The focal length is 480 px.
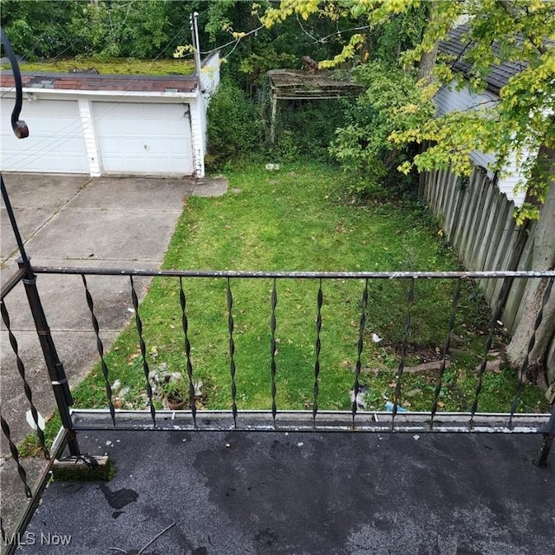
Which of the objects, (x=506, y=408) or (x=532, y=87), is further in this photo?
(x=506, y=408)

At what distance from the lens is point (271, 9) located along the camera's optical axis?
4.53 m

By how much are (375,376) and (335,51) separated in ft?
40.9

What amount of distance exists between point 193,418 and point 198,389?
2113mm

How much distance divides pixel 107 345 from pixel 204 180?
20.4ft

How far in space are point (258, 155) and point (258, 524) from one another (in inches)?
407

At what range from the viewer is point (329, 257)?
7.21m

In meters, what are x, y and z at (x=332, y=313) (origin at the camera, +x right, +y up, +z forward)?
(0.67, -0.44, 5.80)

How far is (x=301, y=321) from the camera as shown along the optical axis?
5664 mm

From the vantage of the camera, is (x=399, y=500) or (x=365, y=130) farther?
(x=365, y=130)

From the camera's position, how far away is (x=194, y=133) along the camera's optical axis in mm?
10641

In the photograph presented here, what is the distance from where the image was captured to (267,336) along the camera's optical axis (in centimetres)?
535

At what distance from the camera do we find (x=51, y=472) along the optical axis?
229 centimetres

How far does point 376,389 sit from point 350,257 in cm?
299

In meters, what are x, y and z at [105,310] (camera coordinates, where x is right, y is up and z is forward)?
(-2.18, -0.41, 6.07)

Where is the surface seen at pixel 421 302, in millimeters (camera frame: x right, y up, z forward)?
(1536, -263, 5094)

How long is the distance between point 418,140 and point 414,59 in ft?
2.84

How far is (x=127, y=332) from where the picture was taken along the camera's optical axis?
5590 mm

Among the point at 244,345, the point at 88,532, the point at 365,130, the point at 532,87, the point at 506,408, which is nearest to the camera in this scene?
the point at 88,532

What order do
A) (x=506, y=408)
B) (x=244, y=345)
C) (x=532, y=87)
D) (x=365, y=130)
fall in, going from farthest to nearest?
(x=365, y=130), (x=244, y=345), (x=506, y=408), (x=532, y=87)

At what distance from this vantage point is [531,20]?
3531mm

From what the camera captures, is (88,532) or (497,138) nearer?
(88,532)

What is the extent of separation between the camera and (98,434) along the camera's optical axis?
258 cm
